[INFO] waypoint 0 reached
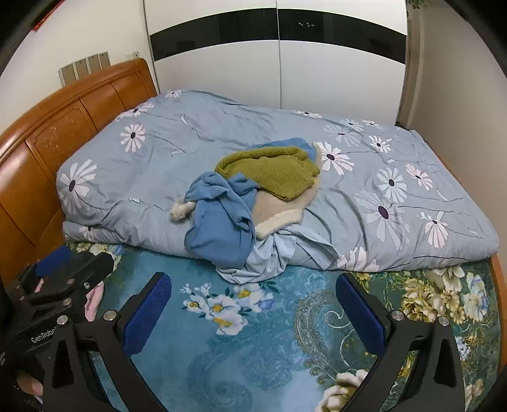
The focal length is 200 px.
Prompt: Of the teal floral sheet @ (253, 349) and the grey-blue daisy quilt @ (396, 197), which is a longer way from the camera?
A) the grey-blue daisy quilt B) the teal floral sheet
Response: A)

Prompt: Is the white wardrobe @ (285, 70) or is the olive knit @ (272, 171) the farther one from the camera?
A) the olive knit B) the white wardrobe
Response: B)

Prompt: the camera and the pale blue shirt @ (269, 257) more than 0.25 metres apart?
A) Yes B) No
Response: A)

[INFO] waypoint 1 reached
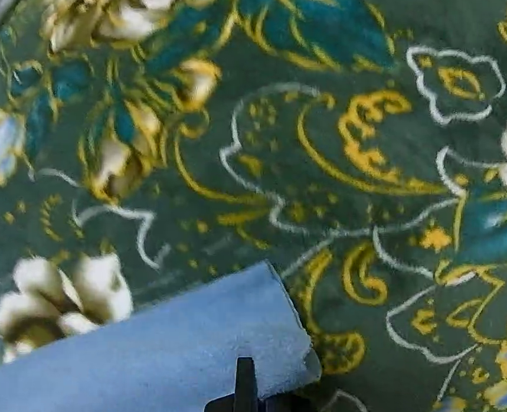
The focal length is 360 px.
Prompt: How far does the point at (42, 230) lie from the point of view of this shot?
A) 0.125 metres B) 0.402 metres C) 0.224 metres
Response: C)

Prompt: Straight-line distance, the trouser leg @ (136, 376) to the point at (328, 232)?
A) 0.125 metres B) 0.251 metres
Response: A)

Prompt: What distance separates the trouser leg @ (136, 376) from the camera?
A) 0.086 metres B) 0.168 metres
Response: B)

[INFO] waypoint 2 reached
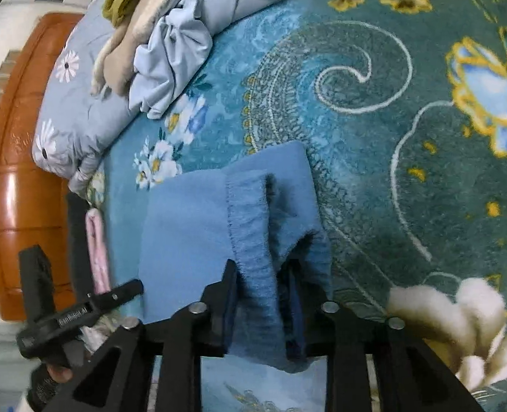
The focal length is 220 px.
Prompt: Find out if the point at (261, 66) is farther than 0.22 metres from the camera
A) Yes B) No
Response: B)

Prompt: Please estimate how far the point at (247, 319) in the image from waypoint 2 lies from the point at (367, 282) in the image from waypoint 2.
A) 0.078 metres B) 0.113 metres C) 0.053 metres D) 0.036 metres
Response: A)

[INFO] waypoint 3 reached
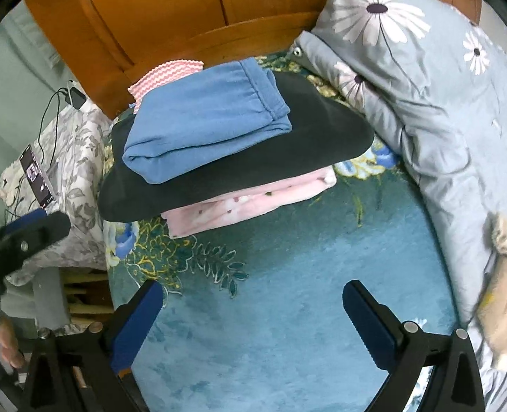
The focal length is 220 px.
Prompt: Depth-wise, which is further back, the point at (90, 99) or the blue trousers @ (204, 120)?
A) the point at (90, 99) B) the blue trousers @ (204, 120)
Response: A)

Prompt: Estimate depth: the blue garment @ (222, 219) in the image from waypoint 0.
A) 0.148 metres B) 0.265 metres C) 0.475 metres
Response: C)

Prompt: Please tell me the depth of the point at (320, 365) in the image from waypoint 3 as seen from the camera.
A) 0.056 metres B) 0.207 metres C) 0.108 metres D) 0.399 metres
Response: B)

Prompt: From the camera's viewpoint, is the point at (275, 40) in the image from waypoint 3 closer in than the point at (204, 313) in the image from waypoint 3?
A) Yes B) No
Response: B)

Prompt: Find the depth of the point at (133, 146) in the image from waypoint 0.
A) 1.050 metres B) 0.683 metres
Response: B)

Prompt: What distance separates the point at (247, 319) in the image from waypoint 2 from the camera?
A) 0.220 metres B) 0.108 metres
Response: B)

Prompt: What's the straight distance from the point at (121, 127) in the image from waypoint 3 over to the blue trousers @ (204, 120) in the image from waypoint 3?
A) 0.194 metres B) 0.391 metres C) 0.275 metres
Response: A)

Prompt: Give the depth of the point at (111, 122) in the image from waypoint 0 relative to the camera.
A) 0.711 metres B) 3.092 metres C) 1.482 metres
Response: A)

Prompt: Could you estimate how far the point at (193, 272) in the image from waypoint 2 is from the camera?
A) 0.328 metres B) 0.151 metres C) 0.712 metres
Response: B)

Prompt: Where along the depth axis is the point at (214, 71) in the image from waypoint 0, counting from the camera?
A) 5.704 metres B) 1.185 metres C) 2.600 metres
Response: B)

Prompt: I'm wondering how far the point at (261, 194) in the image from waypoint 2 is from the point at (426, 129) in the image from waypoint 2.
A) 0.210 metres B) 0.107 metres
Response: B)

